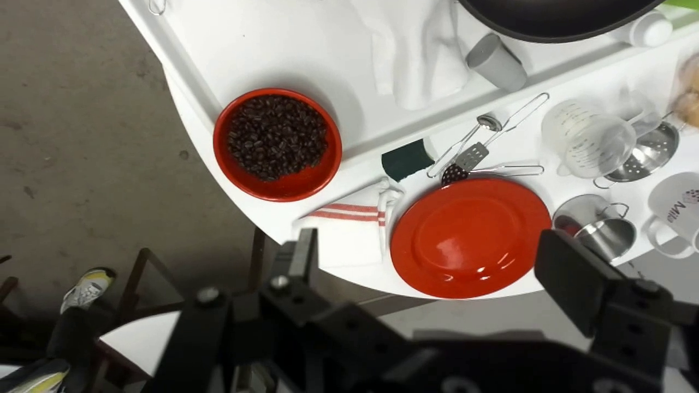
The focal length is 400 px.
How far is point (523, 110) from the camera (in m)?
0.540
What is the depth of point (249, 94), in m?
0.472
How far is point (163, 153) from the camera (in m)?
1.402
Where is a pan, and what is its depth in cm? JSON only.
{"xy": [556, 16], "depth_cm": 45.7}
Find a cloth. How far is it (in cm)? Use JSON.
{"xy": [420, 60], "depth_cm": 47.5}
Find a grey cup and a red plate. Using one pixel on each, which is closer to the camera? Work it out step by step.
Grey cup: at (497, 62), depth ≈ 46.7 cm
Red plate: at (469, 238), depth ≈ 65.5 cm
Compare the depths: 46.7 < 65.5
Answer: grey cup
